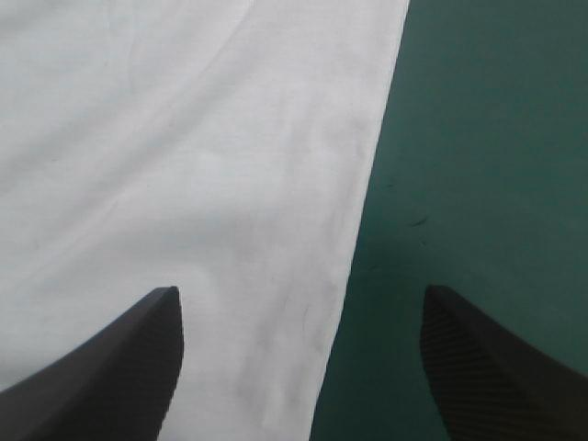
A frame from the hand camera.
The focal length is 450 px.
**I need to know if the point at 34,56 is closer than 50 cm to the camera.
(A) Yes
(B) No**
A

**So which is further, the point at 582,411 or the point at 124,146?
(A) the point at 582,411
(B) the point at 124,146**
B

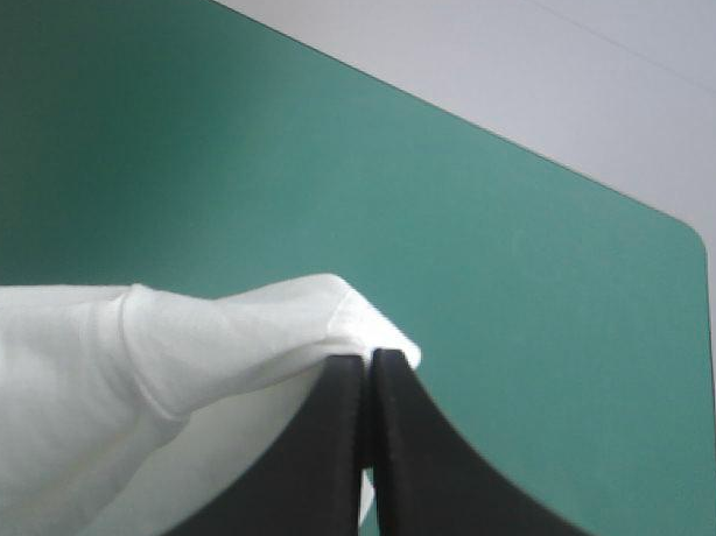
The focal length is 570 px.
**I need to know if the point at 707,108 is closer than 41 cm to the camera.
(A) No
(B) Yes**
A

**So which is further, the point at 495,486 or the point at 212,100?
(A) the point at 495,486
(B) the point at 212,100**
B

